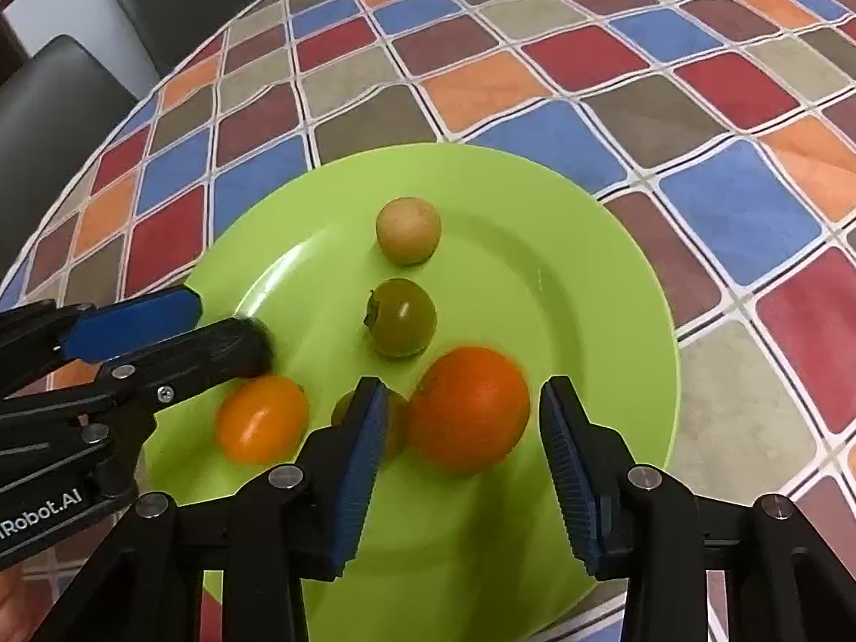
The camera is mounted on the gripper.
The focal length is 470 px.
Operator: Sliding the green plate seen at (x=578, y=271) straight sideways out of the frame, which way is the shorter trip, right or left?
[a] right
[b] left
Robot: [a]
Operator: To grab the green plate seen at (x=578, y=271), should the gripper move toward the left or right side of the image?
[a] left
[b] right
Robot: [b]
